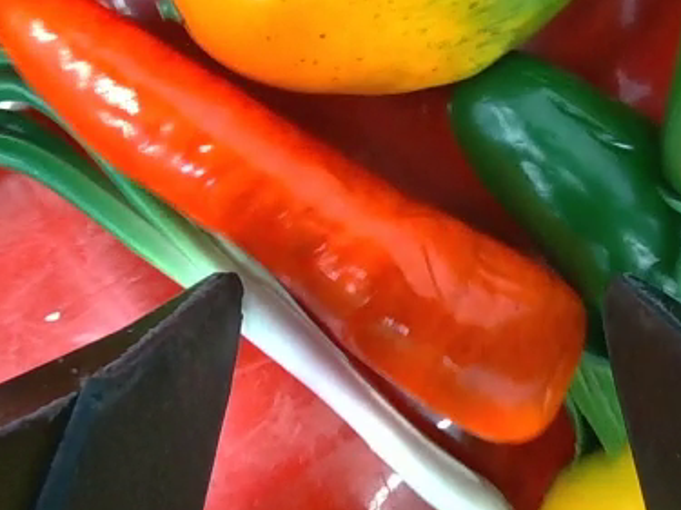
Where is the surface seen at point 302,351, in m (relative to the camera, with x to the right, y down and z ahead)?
(-0.008, 0.022, 0.168)

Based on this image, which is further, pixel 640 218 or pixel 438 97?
pixel 438 97

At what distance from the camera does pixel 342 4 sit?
12.2 cm

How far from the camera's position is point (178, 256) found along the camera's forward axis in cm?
15.6

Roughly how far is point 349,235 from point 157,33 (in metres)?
0.064

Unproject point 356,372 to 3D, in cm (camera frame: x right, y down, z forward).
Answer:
(0.4, 2.8, 17.6)

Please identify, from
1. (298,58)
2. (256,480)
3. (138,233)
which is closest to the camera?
(298,58)

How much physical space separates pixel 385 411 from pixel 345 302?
0.047 m

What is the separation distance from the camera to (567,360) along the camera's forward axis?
0.479ft

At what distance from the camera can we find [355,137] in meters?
0.174

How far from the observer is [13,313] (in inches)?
6.96

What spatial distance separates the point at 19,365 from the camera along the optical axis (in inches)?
7.07

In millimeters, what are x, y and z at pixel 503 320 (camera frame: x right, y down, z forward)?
(33, 13, 142)

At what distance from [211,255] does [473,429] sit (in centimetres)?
6.7

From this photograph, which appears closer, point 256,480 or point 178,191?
point 178,191

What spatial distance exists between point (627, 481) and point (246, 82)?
0.122 meters

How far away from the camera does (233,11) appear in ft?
0.408

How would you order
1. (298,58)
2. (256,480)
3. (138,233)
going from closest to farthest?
(298,58) < (138,233) < (256,480)

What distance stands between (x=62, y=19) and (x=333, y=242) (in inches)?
2.38

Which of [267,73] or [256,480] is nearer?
[267,73]

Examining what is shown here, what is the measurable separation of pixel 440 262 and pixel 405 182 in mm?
41

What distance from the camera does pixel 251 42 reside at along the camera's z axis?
0.128 meters

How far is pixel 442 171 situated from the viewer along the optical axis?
0.579 ft
